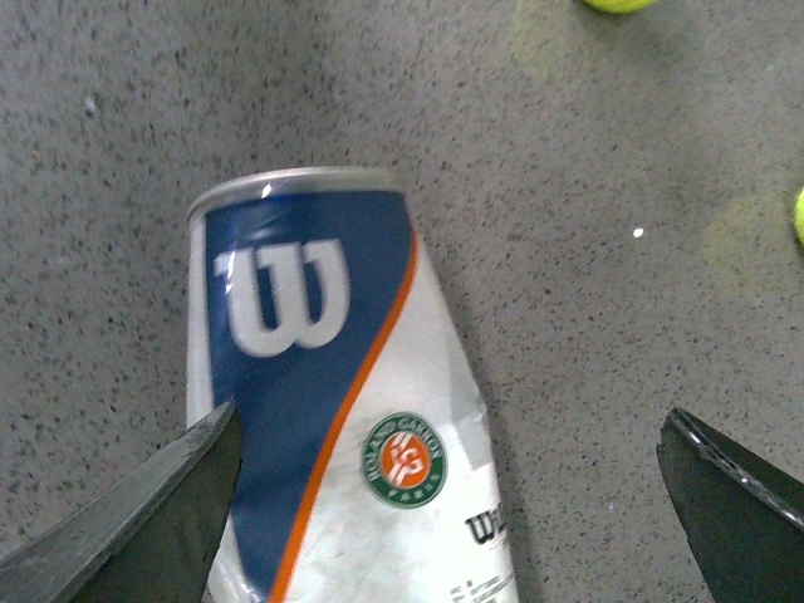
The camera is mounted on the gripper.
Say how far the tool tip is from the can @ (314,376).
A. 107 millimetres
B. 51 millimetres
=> B
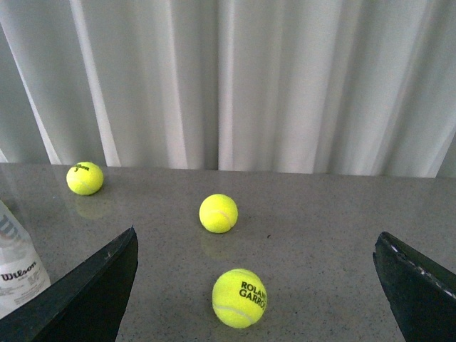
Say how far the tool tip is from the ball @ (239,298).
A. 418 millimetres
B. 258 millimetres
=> B
